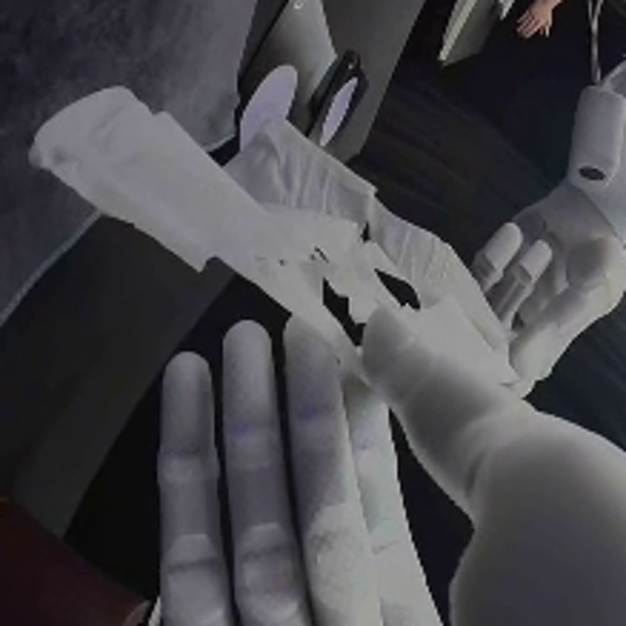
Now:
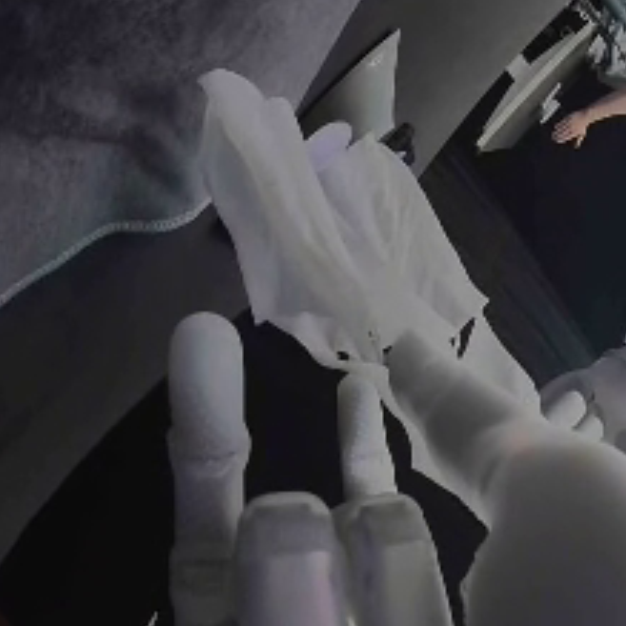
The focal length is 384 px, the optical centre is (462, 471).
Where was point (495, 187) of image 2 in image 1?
[468, 96]
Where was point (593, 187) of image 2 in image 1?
[568, 67]
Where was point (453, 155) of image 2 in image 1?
[420, 79]
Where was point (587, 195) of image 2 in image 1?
[564, 77]
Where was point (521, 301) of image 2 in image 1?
[518, 199]
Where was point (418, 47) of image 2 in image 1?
out of view
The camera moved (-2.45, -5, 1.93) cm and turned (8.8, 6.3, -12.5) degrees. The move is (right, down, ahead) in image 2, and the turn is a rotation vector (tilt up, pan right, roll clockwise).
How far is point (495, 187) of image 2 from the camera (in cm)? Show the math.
In image 1: (468, 96)
Lens distortion: too large to triangulate
Depth ~ 218.1 cm
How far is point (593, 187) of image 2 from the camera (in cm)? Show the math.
In image 1: (568, 67)
Lens distortion: too large to triangulate
Depth ~ 214.5 cm
